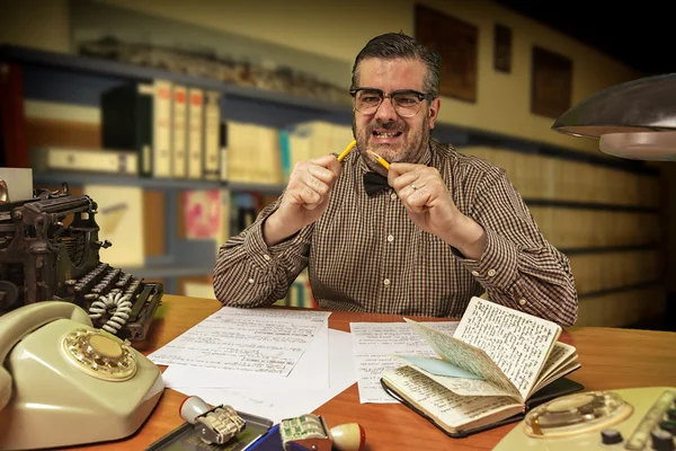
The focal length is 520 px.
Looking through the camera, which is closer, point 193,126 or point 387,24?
point 193,126

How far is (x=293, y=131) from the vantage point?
8.18 ft

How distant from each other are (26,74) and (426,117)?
144cm

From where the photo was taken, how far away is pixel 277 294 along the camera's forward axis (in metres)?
1.38

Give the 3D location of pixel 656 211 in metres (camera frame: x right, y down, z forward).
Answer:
(3.23, -0.14, 5.24)

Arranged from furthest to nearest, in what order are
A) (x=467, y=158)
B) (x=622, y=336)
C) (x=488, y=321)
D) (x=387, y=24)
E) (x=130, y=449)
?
(x=387, y=24), (x=467, y=158), (x=622, y=336), (x=488, y=321), (x=130, y=449)

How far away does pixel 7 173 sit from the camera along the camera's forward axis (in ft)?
2.89

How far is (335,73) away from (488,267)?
2004 mm

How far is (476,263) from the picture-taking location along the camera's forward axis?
1139 mm

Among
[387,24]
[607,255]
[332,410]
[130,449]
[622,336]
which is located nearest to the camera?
[130,449]

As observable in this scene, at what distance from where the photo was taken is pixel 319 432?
54 centimetres

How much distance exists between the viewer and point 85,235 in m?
1.13

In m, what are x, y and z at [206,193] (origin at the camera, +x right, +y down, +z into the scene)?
(-0.55, -0.14, 2.17)

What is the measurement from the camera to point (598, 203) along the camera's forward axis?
14.0ft

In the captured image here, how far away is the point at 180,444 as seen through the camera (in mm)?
579

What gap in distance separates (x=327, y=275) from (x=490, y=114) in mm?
2683

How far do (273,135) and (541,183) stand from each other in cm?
223

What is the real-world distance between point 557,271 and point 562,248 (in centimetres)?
292

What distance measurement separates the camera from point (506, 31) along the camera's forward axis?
375 centimetres

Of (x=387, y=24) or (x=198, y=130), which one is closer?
(x=198, y=130)

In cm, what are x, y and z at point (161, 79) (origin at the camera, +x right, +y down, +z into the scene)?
(-66, -55, 194)

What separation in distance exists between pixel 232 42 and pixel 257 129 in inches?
21.9

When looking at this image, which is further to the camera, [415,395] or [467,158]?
[467,158]
